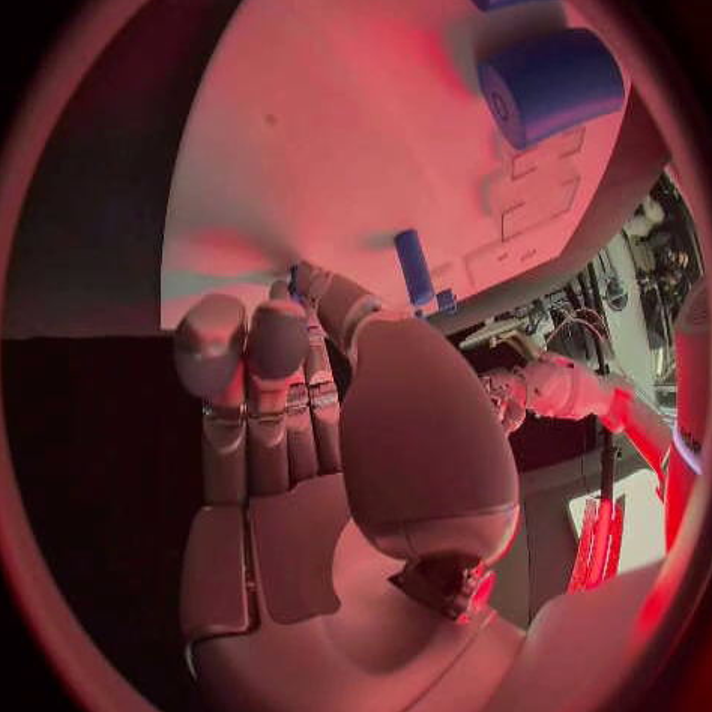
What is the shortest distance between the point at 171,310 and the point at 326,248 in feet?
0.386

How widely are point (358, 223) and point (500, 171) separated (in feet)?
0.314

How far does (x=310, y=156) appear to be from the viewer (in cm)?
6.5

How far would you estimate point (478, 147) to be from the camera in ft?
0.239

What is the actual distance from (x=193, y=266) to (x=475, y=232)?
0.677 ft

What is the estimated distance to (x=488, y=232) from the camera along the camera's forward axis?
0.145 meters

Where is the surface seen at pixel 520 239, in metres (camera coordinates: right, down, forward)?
(0.169, -0.095, 0.155)

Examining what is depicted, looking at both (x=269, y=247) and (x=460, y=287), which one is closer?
(x=269, y=247)

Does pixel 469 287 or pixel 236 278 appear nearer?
pixel 236 278

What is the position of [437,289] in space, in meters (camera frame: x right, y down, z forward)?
(0.104, -0.068, 0.241)

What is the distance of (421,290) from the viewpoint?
0.366 ft

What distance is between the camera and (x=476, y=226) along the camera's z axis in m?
0.136

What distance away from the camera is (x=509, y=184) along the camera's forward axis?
0.084 meters

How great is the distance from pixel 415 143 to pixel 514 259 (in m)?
0.214

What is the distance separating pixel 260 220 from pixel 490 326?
5.951ft

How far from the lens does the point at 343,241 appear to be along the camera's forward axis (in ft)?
0.387

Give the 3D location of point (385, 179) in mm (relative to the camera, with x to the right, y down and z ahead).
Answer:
(15, -70, 86)

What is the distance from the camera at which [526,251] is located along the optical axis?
0.597 feet

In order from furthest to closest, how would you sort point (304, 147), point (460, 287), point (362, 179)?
1. point (460, 287)
2. point (362, 179)
3. point (304, 147)

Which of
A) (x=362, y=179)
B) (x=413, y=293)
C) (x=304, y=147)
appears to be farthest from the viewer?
(x=413, y=293)

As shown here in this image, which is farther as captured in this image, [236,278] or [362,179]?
[236,278]

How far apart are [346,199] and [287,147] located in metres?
0.038

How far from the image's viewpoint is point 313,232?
0.341 feet
